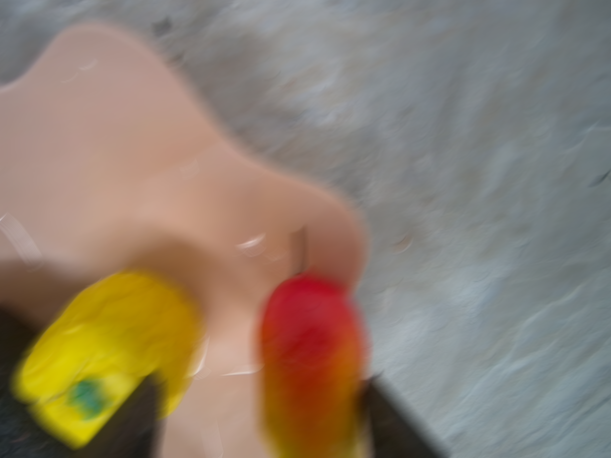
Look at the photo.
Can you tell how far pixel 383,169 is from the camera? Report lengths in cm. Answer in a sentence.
The z-distance from the camera to pixel 383,169 is 18 cm.
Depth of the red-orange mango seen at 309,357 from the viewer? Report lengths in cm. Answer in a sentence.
The depth at the red-orange mango seen at 309,357 is 9 cm.
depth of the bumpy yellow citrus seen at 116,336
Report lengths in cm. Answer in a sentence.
Relative to the camera, the bumpy yellow citrus seen at 116,336 sits at a depth of 9 cm.
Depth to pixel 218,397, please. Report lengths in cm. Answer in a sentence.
Pixel 218,397 is at a depth of 16 cm.
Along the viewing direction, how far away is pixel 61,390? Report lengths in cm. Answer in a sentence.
Pixel 61,390 lies at roughly 8 cm from the camera.
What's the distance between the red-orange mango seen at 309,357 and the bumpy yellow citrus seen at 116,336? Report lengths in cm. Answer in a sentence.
Between the red-orange mango seen at 309,357 and the bumpy yellow citrus seen at 116,336, the distance is 8 cm.
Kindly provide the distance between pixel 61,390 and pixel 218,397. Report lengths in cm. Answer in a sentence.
As the crow flies, pixel 61,390 to pixel 218,397 is 10 cm.
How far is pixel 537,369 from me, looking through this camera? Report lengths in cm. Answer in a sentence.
The depth at pixel 537,369 is 24 cm.
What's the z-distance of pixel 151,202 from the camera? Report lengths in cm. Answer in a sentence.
The z-distance from the camera to pixel 151,202 is 13 cm.
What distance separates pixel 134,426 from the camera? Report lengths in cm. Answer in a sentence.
Pixel 134,426 appears at a camera distance of 7 cm.
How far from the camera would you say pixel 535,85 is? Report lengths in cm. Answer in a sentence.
Seen from the camera, pixel 535,85 lies at a depth of 21 cm.
